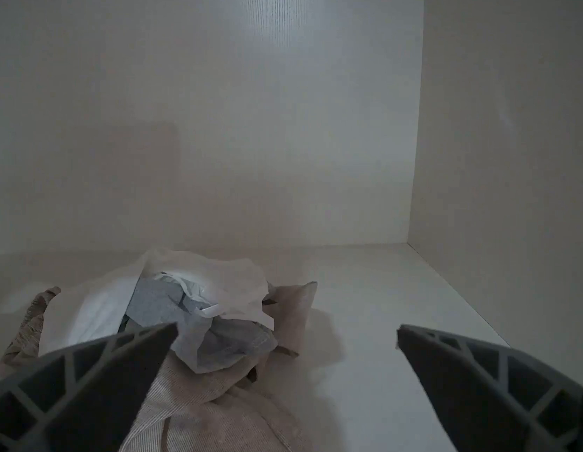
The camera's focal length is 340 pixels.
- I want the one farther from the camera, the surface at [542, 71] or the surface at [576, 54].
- the surface at [542, 71]
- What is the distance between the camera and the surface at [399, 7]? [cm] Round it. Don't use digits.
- sixty centimetres
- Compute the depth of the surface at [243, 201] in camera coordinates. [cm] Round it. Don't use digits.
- seventy centimetres
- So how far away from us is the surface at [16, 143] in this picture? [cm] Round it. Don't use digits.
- sixty-three centimetres
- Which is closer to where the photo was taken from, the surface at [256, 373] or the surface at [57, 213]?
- the surface at [256, 373]
